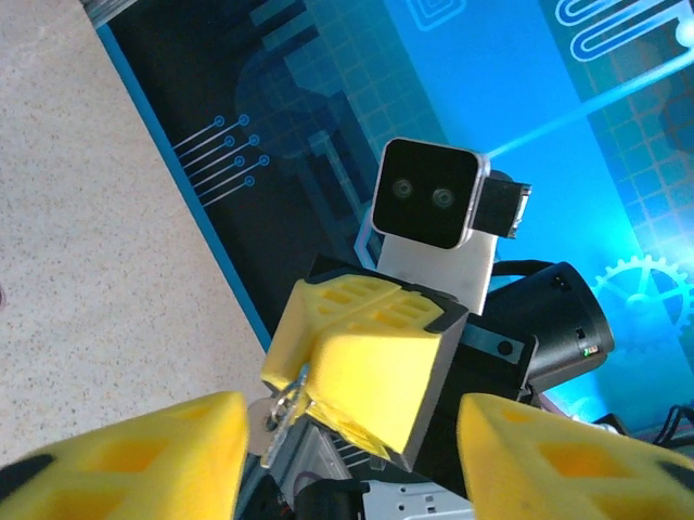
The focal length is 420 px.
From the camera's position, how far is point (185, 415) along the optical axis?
78 millimetres

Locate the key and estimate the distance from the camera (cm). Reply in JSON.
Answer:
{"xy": [280, 416], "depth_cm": 10.8}

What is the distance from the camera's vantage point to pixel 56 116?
48.3cm

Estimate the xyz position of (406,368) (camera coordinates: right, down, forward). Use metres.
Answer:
(0.016, 0.029, 0.112)

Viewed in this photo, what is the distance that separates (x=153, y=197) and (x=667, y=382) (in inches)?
32.64

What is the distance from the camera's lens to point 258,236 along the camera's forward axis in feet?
2.380

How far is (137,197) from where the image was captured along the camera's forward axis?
557 millimetres

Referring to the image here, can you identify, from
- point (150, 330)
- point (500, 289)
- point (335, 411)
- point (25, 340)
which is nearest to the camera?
point (335, 411)

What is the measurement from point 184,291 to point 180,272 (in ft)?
0.095

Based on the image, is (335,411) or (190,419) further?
(335,411)

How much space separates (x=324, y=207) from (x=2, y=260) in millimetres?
438

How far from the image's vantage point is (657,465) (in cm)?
6.1

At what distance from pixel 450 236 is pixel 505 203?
0.084 ft

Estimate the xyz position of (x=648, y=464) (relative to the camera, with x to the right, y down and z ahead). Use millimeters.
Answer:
(45, 30, 62)

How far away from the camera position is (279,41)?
0.664 meters

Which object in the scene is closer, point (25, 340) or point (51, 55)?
point (25, 340)

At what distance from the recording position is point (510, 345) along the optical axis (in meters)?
0.169

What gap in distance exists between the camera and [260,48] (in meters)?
0.670
